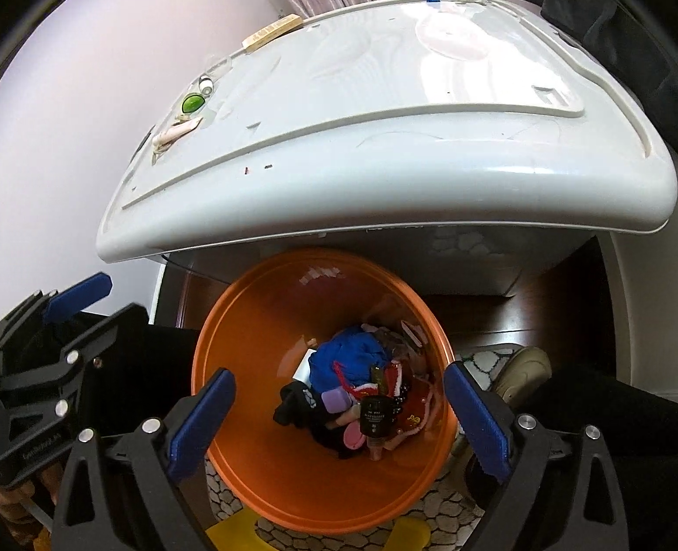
**Question:** I'm trying to figure out if the spot at pixel <153, 112> or the spot at pixel <286, 506> is closer to the camera. Which?
(1) the spot at pixel <286, 506>
(2) the spot at pixel <153, 112>
**Answer:** (1)

**Question:** So how much further back is the spot at pixel <259, 77> than the spot at pixel <491, 403>, then?
(1) 9 cm
(2) 18 cm
**Answer:** (2)

**Question:** Quick one: depth of the spot at pixel <306, 127>?
(1) 9 cm
(2) 16 cm
**Answer:** (2)

